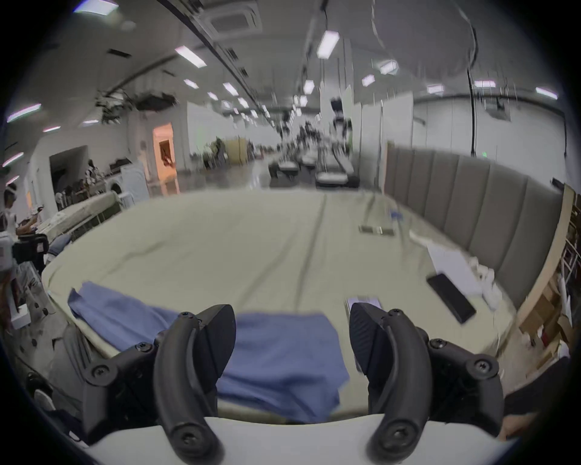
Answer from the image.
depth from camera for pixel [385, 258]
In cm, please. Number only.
43.3
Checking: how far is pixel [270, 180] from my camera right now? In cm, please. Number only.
399.6
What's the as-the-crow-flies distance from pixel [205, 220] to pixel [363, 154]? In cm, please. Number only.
405.3
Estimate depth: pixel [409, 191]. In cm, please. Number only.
79.1
